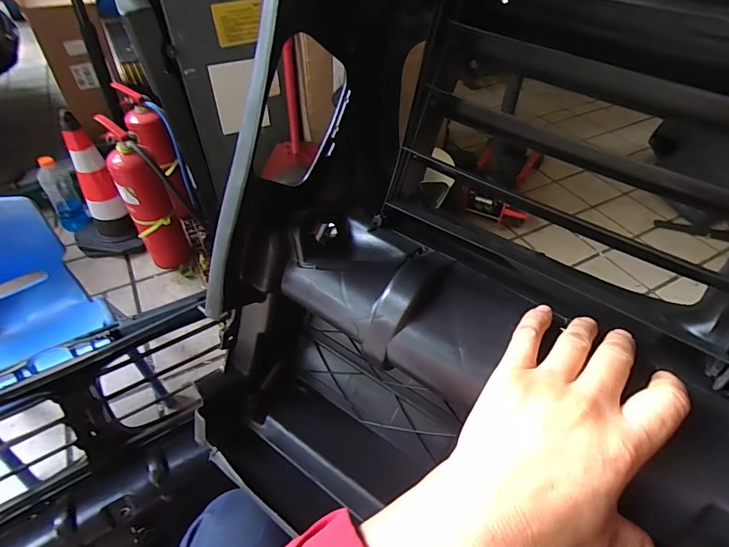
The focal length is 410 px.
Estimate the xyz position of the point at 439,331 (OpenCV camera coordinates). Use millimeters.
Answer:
(56, 44, 310)

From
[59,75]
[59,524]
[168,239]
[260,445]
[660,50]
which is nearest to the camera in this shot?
[660,50]

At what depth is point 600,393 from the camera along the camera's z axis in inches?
9.75

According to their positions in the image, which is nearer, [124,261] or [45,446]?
[45,446]

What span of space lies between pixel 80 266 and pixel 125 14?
73.1 cm

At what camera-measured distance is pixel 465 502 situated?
0.232 m

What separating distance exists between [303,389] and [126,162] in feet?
3.413

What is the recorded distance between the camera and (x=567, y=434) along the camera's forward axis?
235 millimetres

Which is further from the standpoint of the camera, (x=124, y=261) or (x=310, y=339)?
(x=124, y=261)

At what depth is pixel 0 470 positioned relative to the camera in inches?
34.66

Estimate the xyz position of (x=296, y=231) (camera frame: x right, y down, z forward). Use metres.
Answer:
(-0.057, -0.036, 0.348)

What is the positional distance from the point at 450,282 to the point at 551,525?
0.175 m

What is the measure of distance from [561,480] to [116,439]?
36.76 inches

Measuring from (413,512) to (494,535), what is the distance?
0.157 ft

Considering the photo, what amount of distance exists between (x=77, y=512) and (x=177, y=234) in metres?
0.889

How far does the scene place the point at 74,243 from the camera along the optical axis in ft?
4.920

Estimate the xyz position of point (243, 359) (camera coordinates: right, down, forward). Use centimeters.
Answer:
(-13.5, 9.6, 46.1)

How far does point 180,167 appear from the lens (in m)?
1.451

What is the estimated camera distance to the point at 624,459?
22.7 centimetres

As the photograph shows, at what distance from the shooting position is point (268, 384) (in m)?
0.502

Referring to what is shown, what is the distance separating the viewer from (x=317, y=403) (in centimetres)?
52.2

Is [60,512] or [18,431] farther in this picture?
[18,431]

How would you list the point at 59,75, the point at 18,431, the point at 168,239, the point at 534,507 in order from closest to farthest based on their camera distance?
the point at 534,507, the point at 18,431, the point at 168,239, the point at 59,75
